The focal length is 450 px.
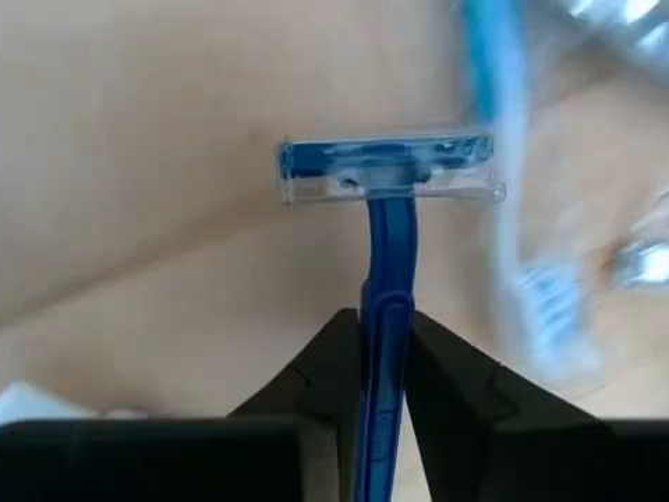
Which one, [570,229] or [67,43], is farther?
[570,229]

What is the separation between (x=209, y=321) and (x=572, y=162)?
0.107 m

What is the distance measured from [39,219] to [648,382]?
20.7 centimetres

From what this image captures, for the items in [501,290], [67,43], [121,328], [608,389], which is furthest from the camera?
[608,389]

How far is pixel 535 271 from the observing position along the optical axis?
13.4cm

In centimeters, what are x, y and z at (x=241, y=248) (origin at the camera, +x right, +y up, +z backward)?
(-2.2, 0.0, -10.6)

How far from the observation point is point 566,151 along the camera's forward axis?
0.405 ft

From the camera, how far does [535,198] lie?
12.6 cm

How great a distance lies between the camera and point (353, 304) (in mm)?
119

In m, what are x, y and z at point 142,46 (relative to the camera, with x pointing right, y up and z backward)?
(-0.037, 0.039, -0.087)

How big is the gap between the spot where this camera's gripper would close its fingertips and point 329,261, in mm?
22

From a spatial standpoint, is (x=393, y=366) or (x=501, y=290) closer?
(x=393, y=366)

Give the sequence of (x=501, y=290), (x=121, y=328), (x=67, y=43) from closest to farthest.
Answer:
(x=67, y=43), (x=121, y=328), (x=501, y=290)

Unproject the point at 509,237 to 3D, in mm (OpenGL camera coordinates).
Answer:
(50, 4, -127)

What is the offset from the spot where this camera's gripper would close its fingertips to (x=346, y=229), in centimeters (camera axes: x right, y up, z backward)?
(-0.9, 2.5, -0.3)

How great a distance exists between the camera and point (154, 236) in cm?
9.9

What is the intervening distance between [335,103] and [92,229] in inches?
2.30

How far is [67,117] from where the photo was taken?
87 mm

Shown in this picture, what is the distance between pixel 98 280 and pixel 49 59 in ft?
0.146

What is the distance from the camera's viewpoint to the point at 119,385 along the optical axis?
0.353 feet

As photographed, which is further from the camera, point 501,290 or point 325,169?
point 501,290

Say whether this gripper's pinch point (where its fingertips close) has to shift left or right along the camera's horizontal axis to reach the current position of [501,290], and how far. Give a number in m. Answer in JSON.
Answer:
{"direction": "right", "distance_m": 0.038}

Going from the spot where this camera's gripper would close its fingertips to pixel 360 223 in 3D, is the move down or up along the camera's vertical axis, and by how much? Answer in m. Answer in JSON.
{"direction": "up", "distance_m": 0.027}

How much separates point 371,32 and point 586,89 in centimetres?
6.3

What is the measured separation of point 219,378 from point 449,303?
0.216ft

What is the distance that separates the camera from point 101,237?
0.096 m

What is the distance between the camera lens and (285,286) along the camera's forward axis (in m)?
0.112
